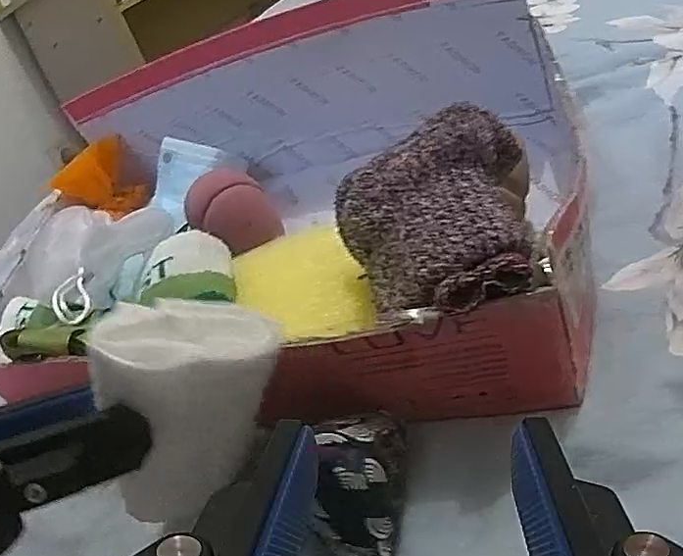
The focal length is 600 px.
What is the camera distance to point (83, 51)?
1.378m

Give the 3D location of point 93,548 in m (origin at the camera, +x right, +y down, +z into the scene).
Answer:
(-0.098, 0.103, 0.203)

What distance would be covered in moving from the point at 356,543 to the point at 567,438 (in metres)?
0.067

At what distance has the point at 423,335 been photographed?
0.516 ft

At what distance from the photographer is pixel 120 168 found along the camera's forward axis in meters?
0.346

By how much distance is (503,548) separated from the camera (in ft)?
0.475

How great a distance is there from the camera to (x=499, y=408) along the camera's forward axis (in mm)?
175

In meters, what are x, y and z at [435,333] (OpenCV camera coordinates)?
(0.024, 0.015, 0.156)

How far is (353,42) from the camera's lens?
0.271 m

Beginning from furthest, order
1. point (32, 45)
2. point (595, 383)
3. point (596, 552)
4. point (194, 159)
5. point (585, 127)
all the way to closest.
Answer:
point (32, 45) > point (194, 159) > point (585, 127) > point (595, 383) > point (596, 552)

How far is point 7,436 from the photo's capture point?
14.4cm

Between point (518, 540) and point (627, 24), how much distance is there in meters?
0.327

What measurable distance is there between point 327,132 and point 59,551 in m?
0.243

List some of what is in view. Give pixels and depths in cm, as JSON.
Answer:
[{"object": "dark patterned sock", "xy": [359, 495], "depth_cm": 15.6}, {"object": "red cardboard box", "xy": [466, 373], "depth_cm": 16.7}, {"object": "rolled white cloth", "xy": [182, 397], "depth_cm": 14.7}, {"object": "yellow sponge", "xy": [305, 279], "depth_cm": 22.4}]

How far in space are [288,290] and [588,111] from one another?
16.5 centimetres

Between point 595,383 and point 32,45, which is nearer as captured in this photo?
point 595,383

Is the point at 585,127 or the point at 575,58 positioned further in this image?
the point at 575,58

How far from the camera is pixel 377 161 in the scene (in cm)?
18.7
